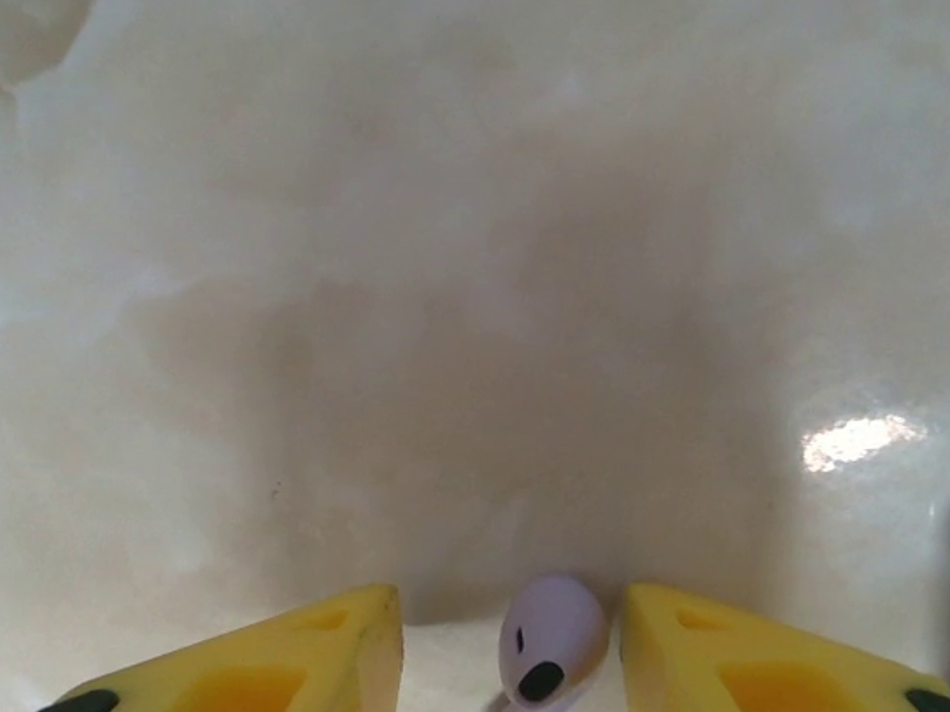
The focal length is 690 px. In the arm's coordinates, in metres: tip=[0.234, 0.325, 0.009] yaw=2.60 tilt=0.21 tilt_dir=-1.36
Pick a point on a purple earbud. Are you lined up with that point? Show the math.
Purple earbud: pixel (552, 632)
Going straight down, the gripper lands at: (513, 618)
Error right in the picture ≈ 0.006 m
Error up in the picture ≈ 0.005 m, ignoring height (the point only appears below the landing spot because of the viewpoint)
Picture right, in the arm's axes = (cos(yaw), sin(yaw)) = (cos(2.60), sin(2.60)) = (-0.857, 0.516)
Picture up, in the arm's axes = (-sin(yaw), cos(yaw)) = (-0.516, -0.857)
Move = error right * picture right + error up * picture up = 0.006 * (-0.857, 0.516) + 0.005 * (-0.516, -0.857) = (-0.008, -0.001) m
Goal = tip + move = (0.234, 0.325) + (-0.008, -0.001) = (0.226, 0.324) m
Distance to move = sqrt((-0.008)^2 + (-0.001)^2) = 0.008 m
Lined up (within 0.02 m)? 0.008 < 0.02, so yes
